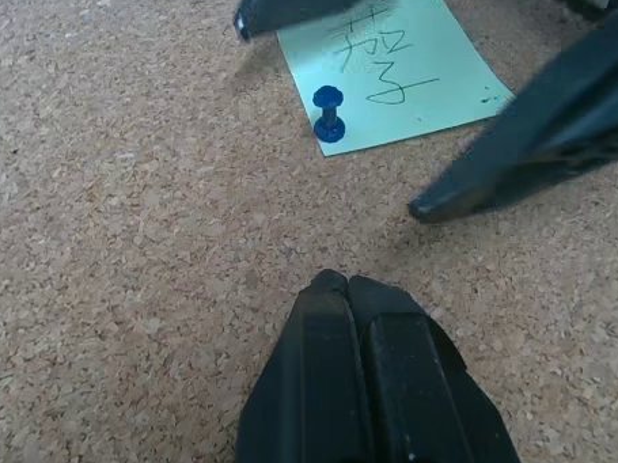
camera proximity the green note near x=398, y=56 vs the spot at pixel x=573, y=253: spot at pixel x=573, y=253
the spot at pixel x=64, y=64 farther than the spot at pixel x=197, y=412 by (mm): 52
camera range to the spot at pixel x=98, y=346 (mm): 103
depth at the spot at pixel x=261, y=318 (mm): 106
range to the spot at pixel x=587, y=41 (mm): 90
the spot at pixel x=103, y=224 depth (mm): 118
